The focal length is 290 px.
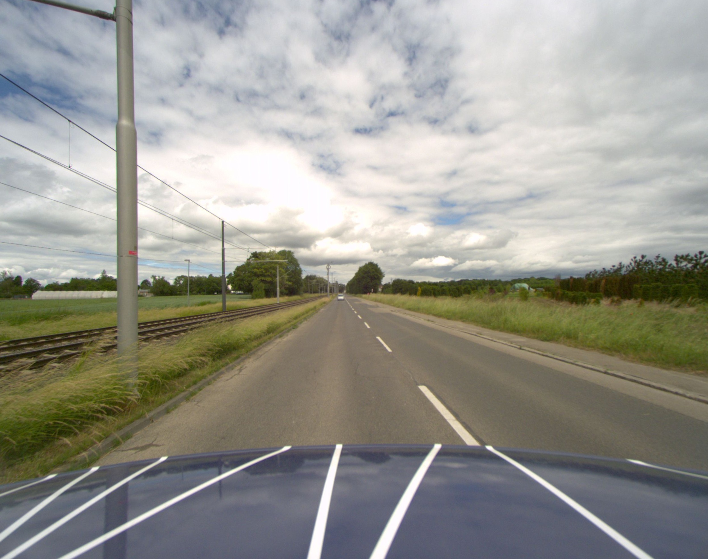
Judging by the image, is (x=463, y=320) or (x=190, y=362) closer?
(x=190, y=362)

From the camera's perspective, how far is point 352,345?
384 inches

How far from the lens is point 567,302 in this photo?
30.8 metres

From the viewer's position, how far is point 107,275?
11.9ft

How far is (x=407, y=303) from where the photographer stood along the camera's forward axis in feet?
105

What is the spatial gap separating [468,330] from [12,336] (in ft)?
67.3

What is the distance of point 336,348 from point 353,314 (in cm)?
1480

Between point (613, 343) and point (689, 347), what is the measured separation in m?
1.43

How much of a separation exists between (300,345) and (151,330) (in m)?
9.83

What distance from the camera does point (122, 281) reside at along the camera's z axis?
12.1 ft

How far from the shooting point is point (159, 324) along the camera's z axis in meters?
18.1

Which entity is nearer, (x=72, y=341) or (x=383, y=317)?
(x=72, y=341)

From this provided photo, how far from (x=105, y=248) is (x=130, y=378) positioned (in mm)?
1650

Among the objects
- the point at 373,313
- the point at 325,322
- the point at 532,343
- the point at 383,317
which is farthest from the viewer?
the point at 373,313

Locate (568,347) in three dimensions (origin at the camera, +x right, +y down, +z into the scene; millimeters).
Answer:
(6020, 1946, 8416)

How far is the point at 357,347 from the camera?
932 cm

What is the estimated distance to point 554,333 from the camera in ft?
31.5

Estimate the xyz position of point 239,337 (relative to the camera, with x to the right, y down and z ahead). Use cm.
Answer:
(-307, 154, 755)

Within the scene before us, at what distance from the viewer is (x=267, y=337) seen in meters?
11.3

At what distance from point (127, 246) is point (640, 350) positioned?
10.4 meters

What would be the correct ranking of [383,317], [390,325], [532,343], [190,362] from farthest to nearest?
[383,317] > [390,325] > [532,343] > [190,362]

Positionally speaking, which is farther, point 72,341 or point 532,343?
point 72,341

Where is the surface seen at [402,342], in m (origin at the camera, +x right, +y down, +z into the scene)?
(1.69, 2.22, 10.21)
